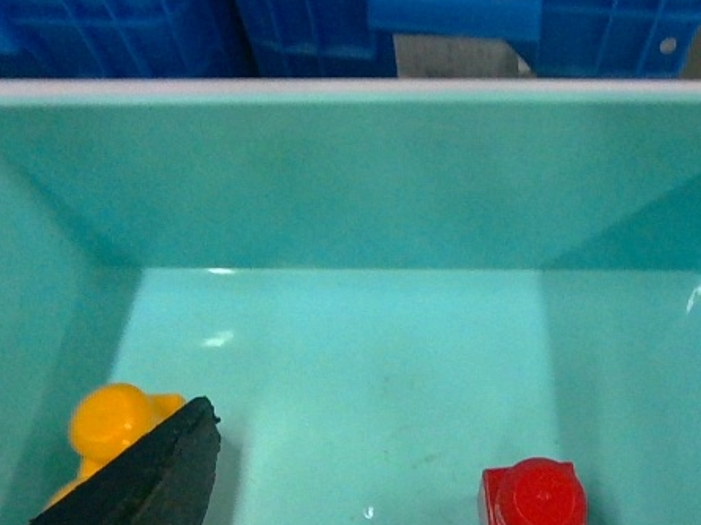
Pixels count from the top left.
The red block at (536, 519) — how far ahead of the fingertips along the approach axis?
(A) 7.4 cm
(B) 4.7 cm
B
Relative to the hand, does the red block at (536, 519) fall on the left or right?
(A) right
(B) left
A
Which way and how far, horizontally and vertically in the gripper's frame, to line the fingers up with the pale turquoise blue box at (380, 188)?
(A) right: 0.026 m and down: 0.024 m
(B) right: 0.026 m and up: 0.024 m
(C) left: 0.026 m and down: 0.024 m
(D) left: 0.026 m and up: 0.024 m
C
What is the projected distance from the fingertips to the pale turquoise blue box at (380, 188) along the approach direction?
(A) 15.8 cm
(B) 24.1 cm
A
